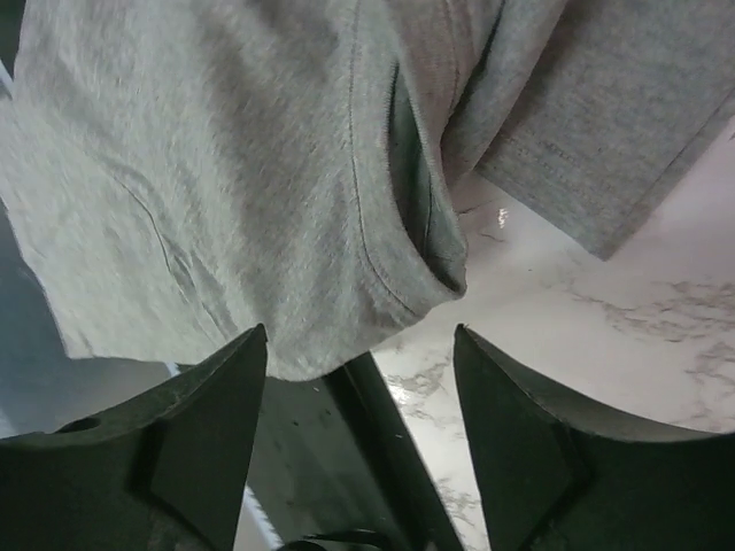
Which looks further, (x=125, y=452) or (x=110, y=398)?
(x=110, y=398)

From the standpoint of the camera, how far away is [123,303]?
294 mm

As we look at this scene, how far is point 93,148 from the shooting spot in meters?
0.240

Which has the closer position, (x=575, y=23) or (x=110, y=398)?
(x=575, y=23)

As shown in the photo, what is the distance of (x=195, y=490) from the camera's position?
86 millimetres

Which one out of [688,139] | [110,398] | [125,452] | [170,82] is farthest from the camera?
[110,398]

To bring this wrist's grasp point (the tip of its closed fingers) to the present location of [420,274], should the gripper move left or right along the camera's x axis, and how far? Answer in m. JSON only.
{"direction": "right", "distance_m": 0.019}

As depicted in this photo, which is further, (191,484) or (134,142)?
(134,142)

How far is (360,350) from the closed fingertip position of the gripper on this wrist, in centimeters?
2.8

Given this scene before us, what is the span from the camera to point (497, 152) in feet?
0.528

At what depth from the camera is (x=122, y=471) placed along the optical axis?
6.0 centimetres

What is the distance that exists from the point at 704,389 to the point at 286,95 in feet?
0.602

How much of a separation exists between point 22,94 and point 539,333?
277mm

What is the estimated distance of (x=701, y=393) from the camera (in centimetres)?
16.2

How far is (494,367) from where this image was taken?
4.15 inches

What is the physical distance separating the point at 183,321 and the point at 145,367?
0.087m

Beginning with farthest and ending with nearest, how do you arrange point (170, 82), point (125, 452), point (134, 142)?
point (134, 142)
point (170, 82)
point (125, 452)

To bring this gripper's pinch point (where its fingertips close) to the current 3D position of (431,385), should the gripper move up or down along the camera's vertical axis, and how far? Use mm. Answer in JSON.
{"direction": "down", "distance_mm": 32}

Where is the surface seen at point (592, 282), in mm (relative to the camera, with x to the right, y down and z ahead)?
(83, 2, 164)

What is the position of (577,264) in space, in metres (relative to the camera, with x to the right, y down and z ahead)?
(0.078, -0.004, 0.164)

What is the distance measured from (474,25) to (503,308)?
105 millimetres

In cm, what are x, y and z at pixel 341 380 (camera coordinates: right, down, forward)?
(-1.3, 5.7, 24.7)

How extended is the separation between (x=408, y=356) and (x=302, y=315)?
0.063m

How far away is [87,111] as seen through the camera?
22.7cm

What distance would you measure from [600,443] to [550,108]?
12.3 cm

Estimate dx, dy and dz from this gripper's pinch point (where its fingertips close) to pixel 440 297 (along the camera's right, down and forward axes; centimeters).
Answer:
(2.6, -1.4, -0.2)

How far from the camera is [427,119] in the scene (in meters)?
0.126
